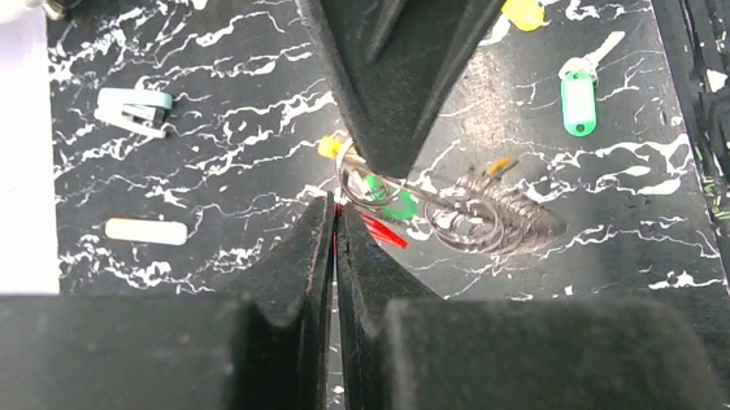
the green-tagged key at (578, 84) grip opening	22 mm
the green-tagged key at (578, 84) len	49 mm
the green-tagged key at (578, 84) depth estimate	377 mm
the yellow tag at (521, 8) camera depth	403 mm
